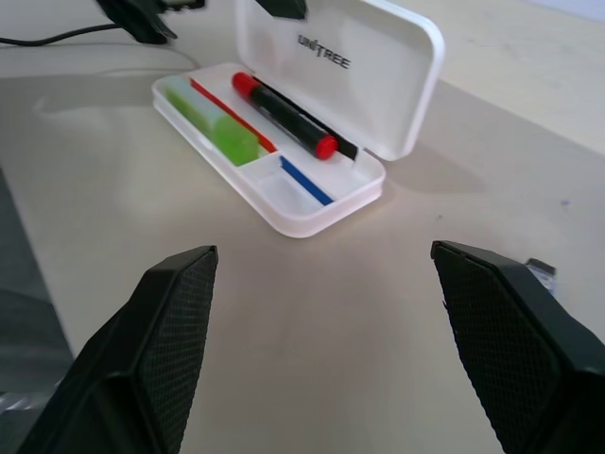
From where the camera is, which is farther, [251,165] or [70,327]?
[251,165]

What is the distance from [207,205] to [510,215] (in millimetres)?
202

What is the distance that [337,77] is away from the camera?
0.26m

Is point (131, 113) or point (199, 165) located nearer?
point (199, 165)

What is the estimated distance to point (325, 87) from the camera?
27.5 cm

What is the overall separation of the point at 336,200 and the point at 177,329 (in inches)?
7.34

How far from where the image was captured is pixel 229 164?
248 millimetres

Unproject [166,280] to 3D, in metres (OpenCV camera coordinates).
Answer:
(-0.025, 0.010, 0.073)

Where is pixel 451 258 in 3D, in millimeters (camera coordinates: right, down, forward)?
(38, 8, 92)

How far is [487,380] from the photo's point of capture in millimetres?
74

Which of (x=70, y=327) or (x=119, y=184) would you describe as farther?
(x=119, y=184)

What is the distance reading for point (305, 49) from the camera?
10.80 inches

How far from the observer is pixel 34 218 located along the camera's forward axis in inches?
8.73

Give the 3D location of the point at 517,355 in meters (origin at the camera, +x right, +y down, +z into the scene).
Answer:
(0.039, 0.023, 0.065)

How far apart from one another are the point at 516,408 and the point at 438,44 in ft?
0.61

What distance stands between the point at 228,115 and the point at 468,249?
0.719ft

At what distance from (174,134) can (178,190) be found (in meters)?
0.07

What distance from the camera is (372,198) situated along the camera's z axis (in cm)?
24.7

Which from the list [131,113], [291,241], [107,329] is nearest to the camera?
[107,329]

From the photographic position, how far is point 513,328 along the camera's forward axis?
6.6 cm

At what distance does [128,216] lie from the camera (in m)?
0.23

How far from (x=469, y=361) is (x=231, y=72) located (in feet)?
1.06

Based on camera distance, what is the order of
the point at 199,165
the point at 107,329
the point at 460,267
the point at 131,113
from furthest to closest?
the point at 131,113, the point at 199,165, the point at 460,267, the point at 107,329
